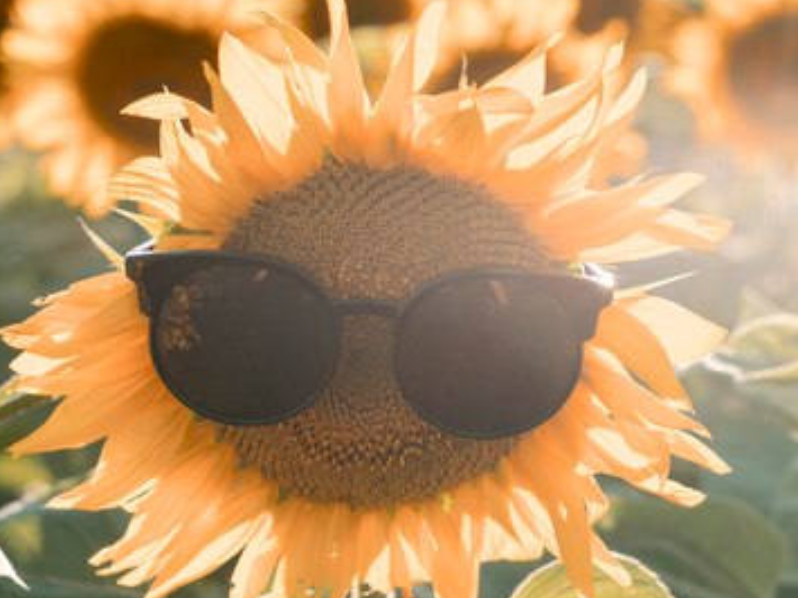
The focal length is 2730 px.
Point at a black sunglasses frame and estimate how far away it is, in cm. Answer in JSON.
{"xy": [178, 264], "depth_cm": 81.8}
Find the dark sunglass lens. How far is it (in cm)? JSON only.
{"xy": [243, 342], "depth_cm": 82.9}
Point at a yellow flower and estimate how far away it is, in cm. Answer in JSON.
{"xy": [376, 243], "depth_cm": 84.0}
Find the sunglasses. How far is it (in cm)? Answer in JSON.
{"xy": [297, 338], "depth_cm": 82.7}
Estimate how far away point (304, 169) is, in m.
0.84
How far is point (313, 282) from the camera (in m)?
0.83
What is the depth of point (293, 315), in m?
0.83
